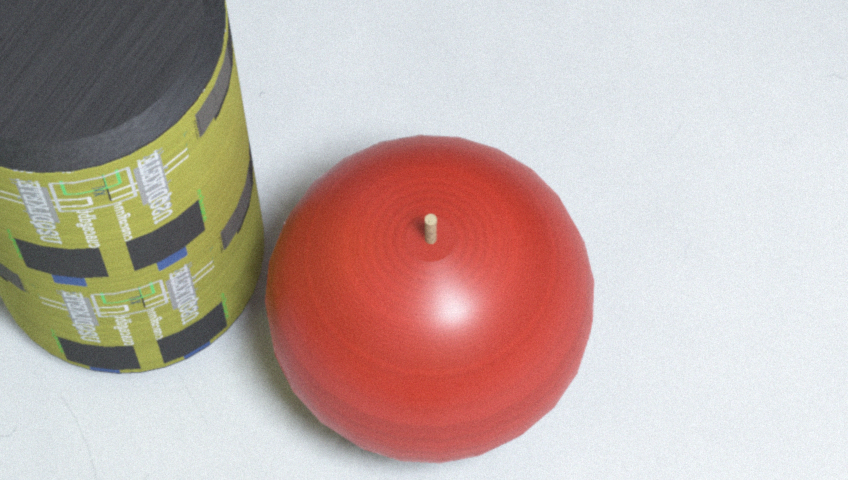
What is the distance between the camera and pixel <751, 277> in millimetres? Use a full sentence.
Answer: Relative to the camera, pixel <751, 277> sits at a depth of 531 millimeters.
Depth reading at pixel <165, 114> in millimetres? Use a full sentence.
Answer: Pixel <165, 114> lies at roughly 415 millimeters from the camera.
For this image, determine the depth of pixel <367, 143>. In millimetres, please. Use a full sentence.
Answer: The estimated depth of pixel <367, 143> from the camera is 545 millimeters.
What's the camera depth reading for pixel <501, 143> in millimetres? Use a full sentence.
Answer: Looking through the camera, pixel <501, 143> is about 545 millimeters away.
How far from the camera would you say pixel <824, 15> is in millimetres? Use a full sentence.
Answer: From where the picture was taken, pixel <824, 15> is about 560 millimeters away.
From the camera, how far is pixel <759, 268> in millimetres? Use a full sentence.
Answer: Looking through the camera, pixel <759, 268> is about 532 millimeters away.
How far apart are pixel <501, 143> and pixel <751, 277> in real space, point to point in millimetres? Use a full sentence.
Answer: distance from pixel <501, 143> to pixel <751, 277> is roughly 71 millimeters
